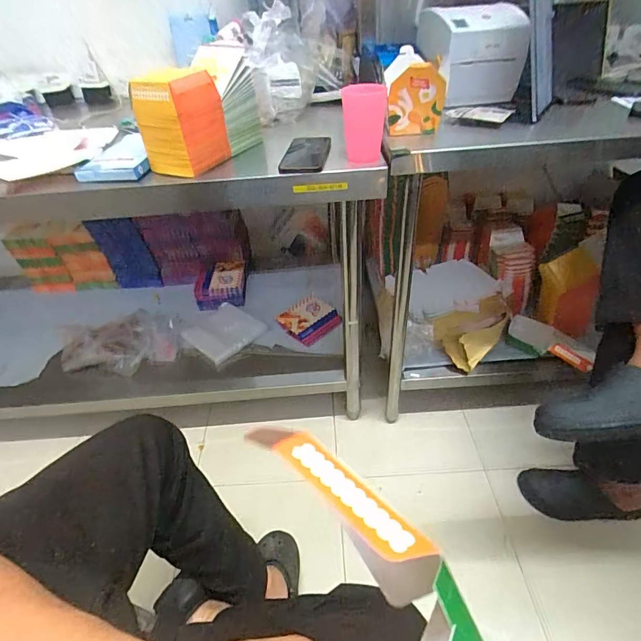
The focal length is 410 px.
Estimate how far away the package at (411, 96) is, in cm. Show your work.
Endpoints: (410, 45), (410, 135)
Actual size ≈ 16.3 cm
Apparent size = 135 − 45 = 90 px
Distance from the camera = focal length × actual size ÷ apparent size = 410 × 16.3 ÷ 90 = 74.3 cm
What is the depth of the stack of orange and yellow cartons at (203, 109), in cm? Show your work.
Endpoints: (138, 130), (255, 92)
Actual size ≈ 23.2 cm
Apparent size = √((255 − 138)² + (130 − 92)²) = 123 px
Distance from the camera = focal length × actual size ÷ apparent size = 410 × 23.2 ÷ 123 = 77.3 cm
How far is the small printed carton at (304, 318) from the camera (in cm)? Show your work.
Endpoints: (288, 335), (330, 305)
Actual size ≈ 16.9 cm
Apparent size = √((330 − 288)² + (335 − 305)²) = 52 px
Distance from the camera = focal length × actual size ÷ apparent size = 410 × 16.9 ÷ 52 = 133.2 cm
